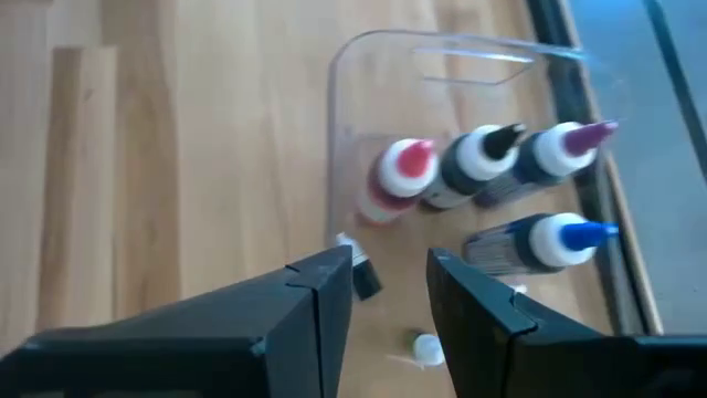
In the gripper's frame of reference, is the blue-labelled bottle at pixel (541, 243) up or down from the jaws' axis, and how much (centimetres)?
3.3 cm down
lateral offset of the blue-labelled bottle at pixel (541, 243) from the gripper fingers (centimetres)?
8.6 cm to the right
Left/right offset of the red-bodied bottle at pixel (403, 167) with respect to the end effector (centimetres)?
1.1 cm to the right
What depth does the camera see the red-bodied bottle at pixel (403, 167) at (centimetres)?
18.2 cm
